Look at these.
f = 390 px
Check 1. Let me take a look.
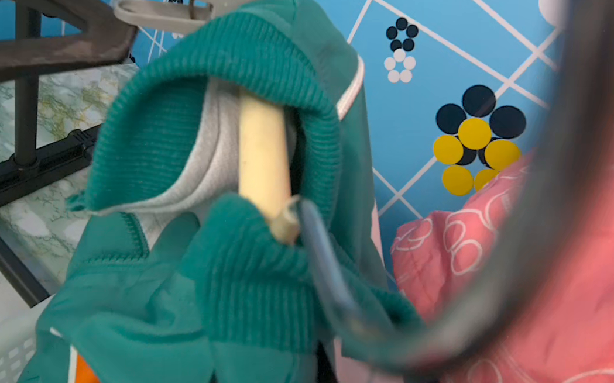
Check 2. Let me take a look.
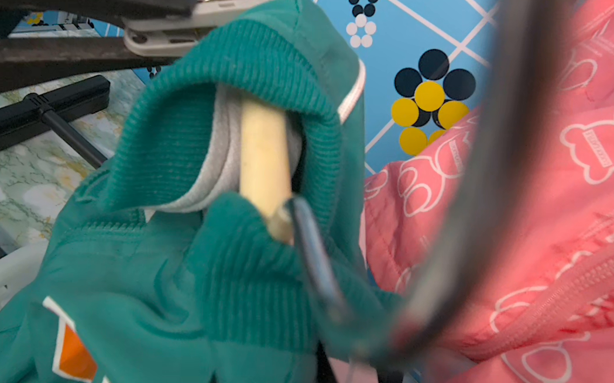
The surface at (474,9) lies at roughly forty-two centimetres from the camera.
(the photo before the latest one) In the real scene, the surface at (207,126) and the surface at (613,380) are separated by twenty-three centimetres, point to point.
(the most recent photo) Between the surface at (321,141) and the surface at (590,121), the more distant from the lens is the surface at (590,121).
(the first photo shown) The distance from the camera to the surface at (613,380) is twenty-two centimetres.
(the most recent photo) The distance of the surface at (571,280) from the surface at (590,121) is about eight centimetres.
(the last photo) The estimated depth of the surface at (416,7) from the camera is forty-five centimetres.
